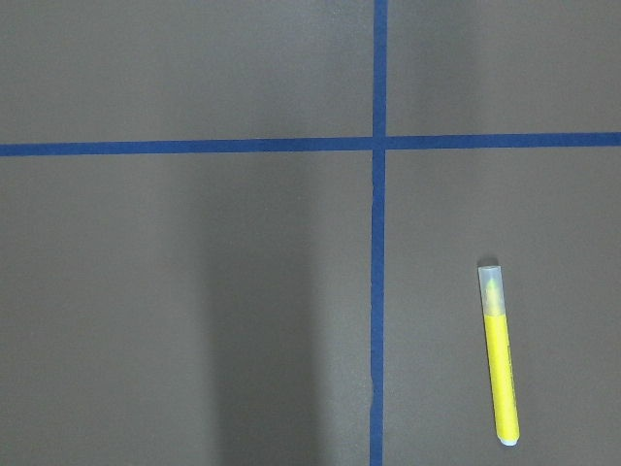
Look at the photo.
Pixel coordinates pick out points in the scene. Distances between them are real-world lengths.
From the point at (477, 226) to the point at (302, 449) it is 22.4cm.
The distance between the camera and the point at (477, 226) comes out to 33.9cm.
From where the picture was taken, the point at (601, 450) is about 33.6cm away.
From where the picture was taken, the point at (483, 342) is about 34.2cm away.
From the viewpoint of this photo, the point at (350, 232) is 34.9cm away.
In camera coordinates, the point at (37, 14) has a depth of 36.8cm.
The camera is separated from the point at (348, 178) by 34.7cm.
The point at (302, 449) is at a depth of 36.1cm.
